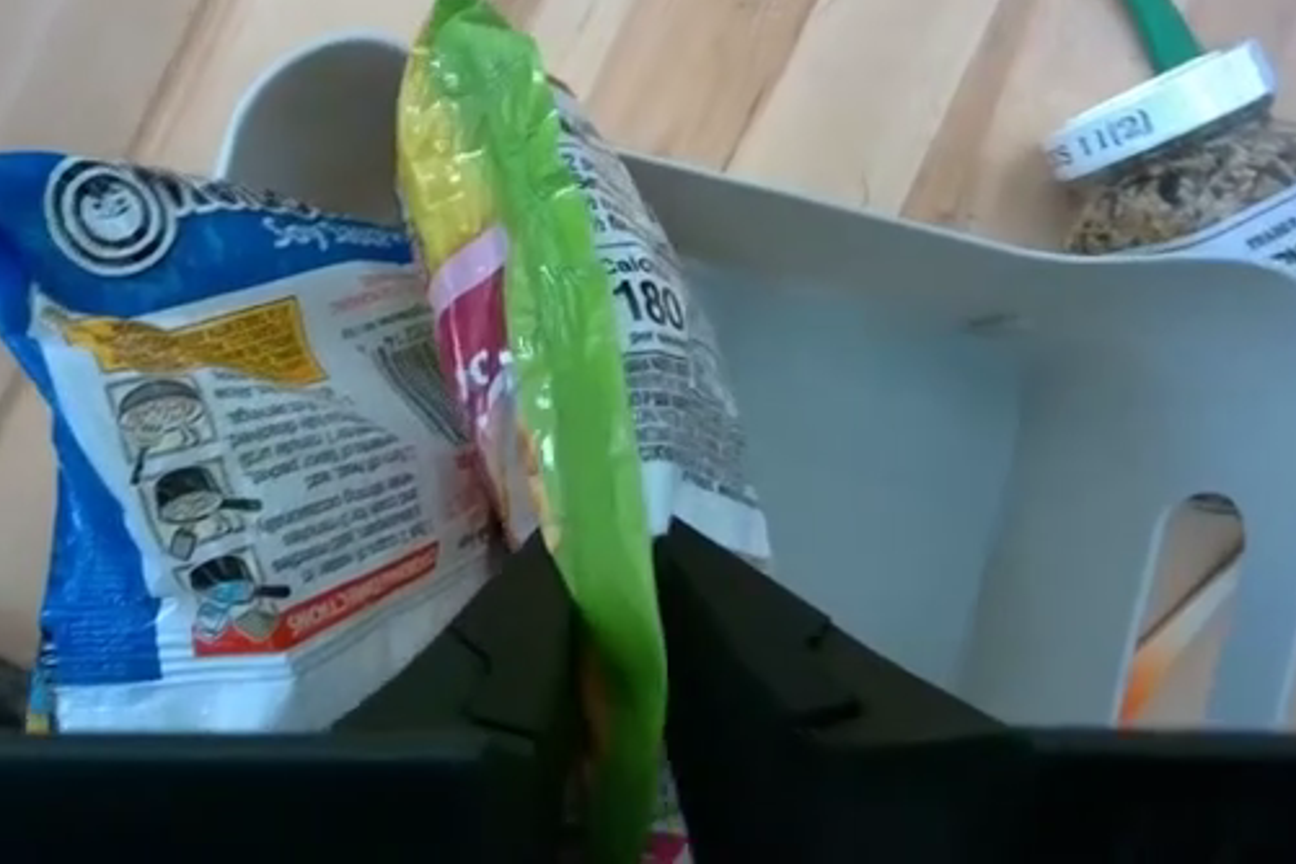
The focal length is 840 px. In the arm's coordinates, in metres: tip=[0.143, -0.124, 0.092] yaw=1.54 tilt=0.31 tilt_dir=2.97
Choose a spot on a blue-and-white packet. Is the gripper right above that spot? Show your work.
Blue-and-white packet: pixel (200, 479)
Going straight down, the gripper lands at: (607, 551)
Gap right in the picture ≈ -0.048 m
Gap up in the picture ≈ 0.011 m
Picture right, in the arm's axes = (cos(yaw), sin(yaw)) = (cos(1.54), sin(1.54)) = (0.031, 1.000)
Picture up, in the arm's axes = (-sin(yaw), cos(yaw)) = (-1.000, 0.031)
Move = gap right · picture right + gap up · picture up = -0.048 · (0.031, 1.000) + 0.011 · (-1.000, 0.031) = (-0.012, -0.048) m
Goal = tip + move = (0.143, -0.124) + (-0.012, -0.048) = (0.131, -0.172) m
Distance to move = √((-0.012)² + (-0.048)²) = 0.049 m
Lined up (within 0.02 m)? 0.049 ≥ 0.02, so no
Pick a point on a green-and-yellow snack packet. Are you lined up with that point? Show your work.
Green-and-yellow snack packet: pixel (536, 322)
Going straight down, the gripper lands at: (607, 551)
Gap right in the picture ≈ -0.010 m
Gap up in the picture ≈ 0.028 m
Picture right, in the arm's axes = (cos(yaw), sin(yaw)) = (cos(1.54), sin(1.54)) = (0.031, 1.000)
Picture up, in the arm's axes = (-sin(yaw), cos(yaw)) = (-1.000, 0.031)
Move = gap right · picture right + gap up · picture up = -0.010 · (0.031, 1.000) + 0.028 · (-1.000, 0.031) = (-0.028, -0.009) m
Goal = tip + move = (0.143, -0.124) + (-0.028, -0.009) = (0.115, -0.133) m
Distance to move = √((-0.028)² + (-0.009)²) = 0.029 m
Lined up (within 0.02 m)? 0.029 ≥ 0.02, so no
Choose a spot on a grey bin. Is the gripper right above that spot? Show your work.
Grey bin: pixel (1041, 453)
Going straight down, the gripper lands at: (607, 551)
Gap right in the picture ≈ 0.126 m
Gap up in the picture ≈ 0.002 m
Picture right, in the arm's axes = (cos(yaw), sin(yaw)) = (cos(1.54), sin(1.54)) = (0.031, 1.000)
Picture up, in the arm's axes = (-sin(yaw), cos(yaw)) = (-1.000, 0.031)
Move = gap right · picture right + gap up · picture up = 0.126 · (0.031, 1.000) + 0.002 · (-1.000, 0.031) = (0.002, 0.126) m
Goal = tip + move = (0.143, -0.124) + (0.002, 0.126) = (0.145, 0.002) m
Distance to move = √(0.002² + 0.126²) = 0.126 m
Lined up (within 0.02 m)? 0.126 ≥ 0.02, so no
